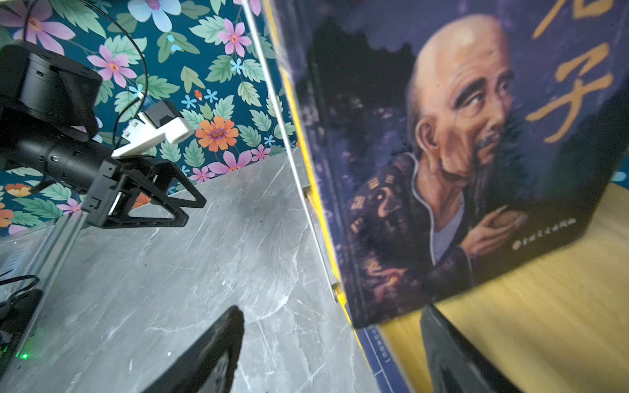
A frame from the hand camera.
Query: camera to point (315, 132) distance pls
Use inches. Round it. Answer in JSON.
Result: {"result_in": 3}
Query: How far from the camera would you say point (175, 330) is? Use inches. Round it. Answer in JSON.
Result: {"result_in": 13}
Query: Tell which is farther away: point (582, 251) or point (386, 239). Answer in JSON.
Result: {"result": "point (582, 251)"}
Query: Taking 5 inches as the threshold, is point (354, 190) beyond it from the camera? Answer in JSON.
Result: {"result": false}
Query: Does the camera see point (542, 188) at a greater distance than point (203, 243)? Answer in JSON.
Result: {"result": false}
